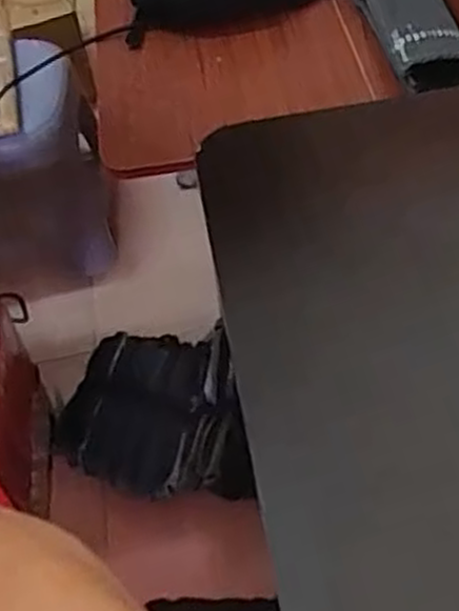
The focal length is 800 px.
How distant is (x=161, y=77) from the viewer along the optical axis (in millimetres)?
904

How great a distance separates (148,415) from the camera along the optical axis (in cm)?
120.9

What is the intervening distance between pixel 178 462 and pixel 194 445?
0.030m

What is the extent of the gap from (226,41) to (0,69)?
0.546 metres

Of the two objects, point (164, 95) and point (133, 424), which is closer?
point (164, 95)

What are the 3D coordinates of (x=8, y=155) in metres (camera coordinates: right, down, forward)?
(-0.350, -0.241, 1.272)

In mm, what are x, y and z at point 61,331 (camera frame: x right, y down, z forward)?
(-273, 36, 1363)

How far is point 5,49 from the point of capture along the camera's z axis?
4.335ft

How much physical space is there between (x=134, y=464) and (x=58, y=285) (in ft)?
1.185

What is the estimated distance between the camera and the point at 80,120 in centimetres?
159.2

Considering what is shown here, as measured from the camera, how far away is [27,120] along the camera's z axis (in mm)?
1210

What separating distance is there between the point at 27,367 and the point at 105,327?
0.868 feet

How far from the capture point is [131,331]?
1.343 m

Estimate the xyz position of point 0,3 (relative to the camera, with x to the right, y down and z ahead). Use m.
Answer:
(-0.472, -0.617, 1.589)

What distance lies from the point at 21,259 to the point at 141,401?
0.392 m

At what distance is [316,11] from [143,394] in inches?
24.00

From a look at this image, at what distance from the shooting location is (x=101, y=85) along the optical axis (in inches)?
36.00

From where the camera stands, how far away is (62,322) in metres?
1.371

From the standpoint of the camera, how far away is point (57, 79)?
1181 millimetres
